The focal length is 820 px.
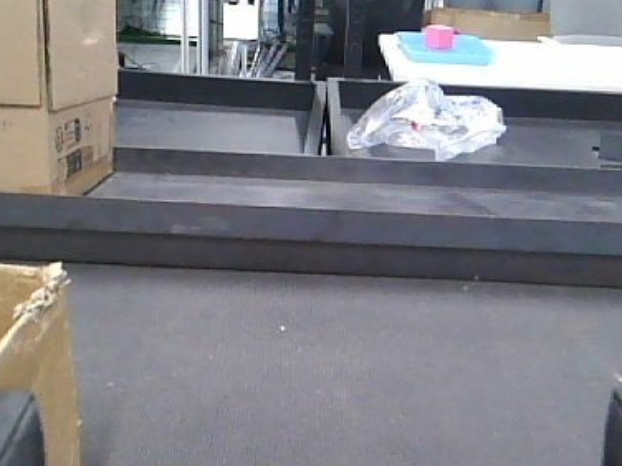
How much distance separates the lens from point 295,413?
0.648 metres

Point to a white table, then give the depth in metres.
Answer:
(573, 65), 2.079 metres

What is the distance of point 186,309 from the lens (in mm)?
795

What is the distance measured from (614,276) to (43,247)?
23.74 inches

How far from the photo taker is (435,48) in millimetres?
2162

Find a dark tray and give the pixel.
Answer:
[538,152]

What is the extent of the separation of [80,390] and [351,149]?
2.848 ft

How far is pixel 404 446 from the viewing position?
61.6 cm

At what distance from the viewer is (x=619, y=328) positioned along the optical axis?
0.798m

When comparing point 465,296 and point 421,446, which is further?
point 465,296

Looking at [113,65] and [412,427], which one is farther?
[113,65]

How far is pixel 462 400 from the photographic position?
26.56 inches

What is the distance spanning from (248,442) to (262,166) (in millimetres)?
548

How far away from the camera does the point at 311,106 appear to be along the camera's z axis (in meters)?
1.677

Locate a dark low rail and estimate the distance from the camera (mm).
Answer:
[454, 225], 845 mm

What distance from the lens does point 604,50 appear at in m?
2.280

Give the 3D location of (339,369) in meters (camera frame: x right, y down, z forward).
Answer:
(0.025, 0.118, 0.710)

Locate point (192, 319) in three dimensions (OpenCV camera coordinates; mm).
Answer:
(-112, 82, 776)

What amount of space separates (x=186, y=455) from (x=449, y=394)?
22.5 cm

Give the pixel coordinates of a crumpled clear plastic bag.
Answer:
(422,118)

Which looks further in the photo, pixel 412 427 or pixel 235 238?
pixel 235 238
